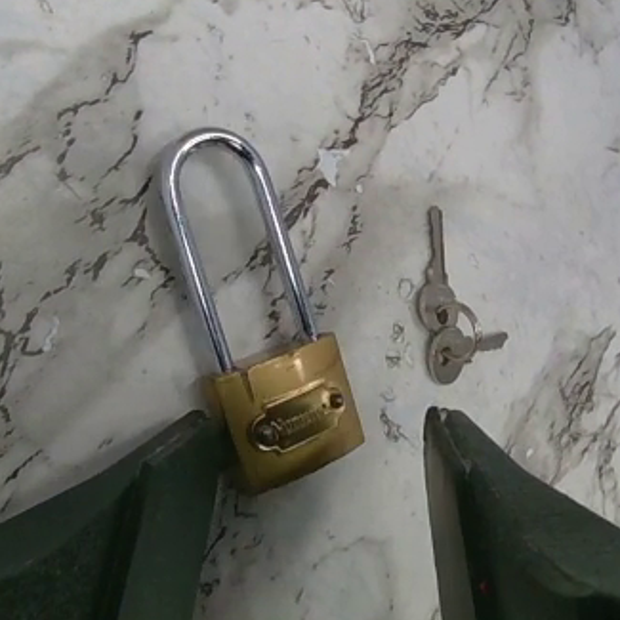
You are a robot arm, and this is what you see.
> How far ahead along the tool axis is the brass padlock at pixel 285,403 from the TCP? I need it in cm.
0.6
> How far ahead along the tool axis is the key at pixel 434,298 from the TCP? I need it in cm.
5.2
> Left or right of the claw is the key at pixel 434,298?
right
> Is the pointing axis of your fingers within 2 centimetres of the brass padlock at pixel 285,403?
yep
